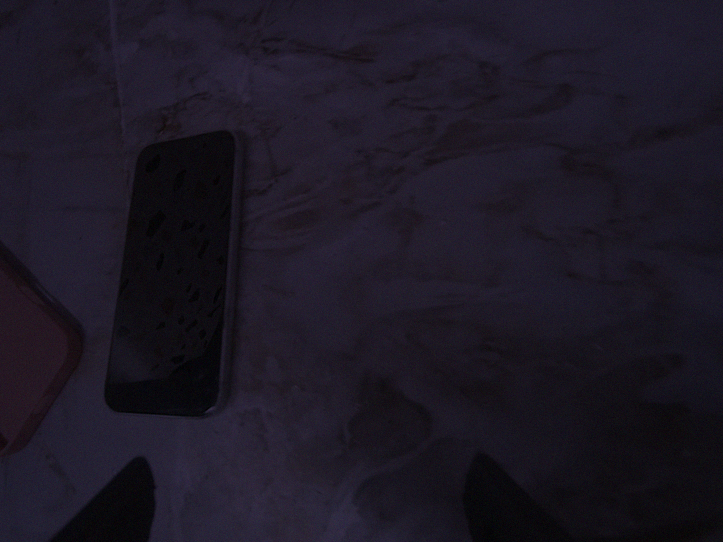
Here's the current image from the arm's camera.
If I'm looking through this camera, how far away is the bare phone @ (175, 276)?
The distance between the lens and the bare phone @ (175, 276) is 20.5 centimetres.
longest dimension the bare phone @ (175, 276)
Based on the photo, the length of the bare phone @ (175, 276) is estimated at 14.4 centimetres.
